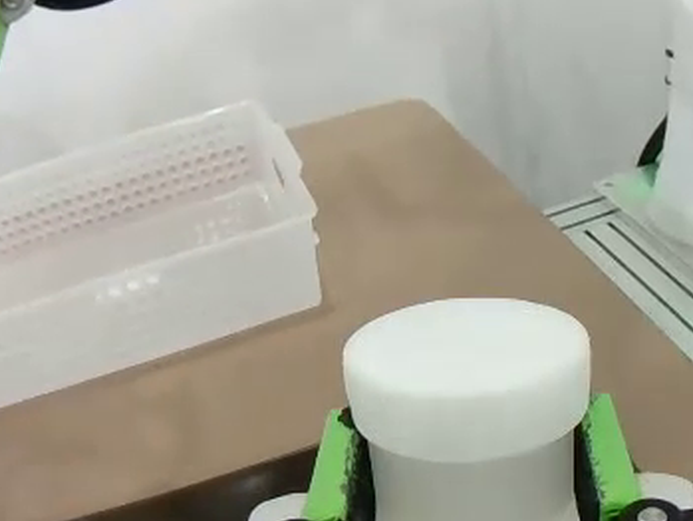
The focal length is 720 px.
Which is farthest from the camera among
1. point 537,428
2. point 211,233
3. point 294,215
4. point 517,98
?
point 517,98

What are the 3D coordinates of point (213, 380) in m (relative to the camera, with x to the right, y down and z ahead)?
(-0.080, 0.071, 0.421)

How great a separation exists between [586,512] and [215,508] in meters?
0.250

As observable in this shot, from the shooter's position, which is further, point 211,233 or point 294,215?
point 211,233

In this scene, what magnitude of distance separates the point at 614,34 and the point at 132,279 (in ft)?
4.188

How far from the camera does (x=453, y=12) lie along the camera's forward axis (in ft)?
4.221

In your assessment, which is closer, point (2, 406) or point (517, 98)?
point (2, 406)

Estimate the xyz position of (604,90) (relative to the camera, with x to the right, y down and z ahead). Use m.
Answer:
(0.550, -0.367, 1.453)

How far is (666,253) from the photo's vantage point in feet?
2.285

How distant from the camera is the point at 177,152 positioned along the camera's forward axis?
58.0 centimetres

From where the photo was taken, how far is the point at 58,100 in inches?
47.70

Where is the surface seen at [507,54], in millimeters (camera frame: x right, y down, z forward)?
(312, -407, 1359)

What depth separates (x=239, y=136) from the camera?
58.8 centimetres

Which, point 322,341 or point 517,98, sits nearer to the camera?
point 322,341

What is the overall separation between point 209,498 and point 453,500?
23.3 centimetres

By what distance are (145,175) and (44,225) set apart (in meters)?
0.097

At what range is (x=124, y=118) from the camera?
126.3cm

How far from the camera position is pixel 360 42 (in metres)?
1.295

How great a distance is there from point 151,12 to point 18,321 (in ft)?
3.049

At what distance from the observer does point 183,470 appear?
1.211ft

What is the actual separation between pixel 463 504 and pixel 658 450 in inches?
9.89

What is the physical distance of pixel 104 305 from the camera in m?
0.409

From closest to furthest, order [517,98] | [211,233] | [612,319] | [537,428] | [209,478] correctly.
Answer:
[537,428]
[209,478]
[612,319]
[211,233]
[517,98]
